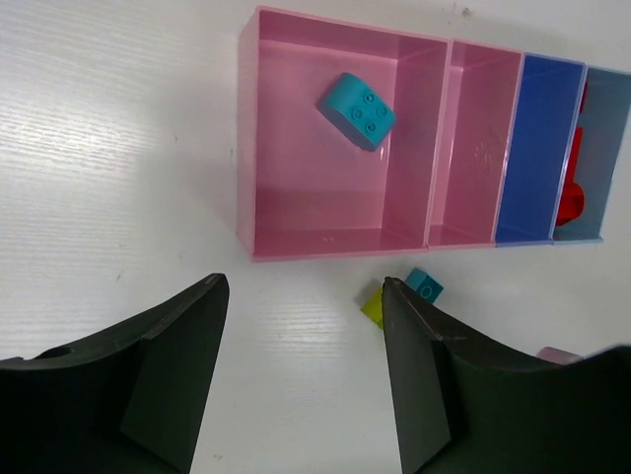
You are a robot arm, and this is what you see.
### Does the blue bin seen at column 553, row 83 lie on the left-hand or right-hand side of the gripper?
right

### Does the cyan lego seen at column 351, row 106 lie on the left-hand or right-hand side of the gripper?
right

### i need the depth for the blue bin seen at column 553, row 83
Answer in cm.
37.2 centimetres

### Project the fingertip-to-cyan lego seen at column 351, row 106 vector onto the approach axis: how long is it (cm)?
19.5 centimetres

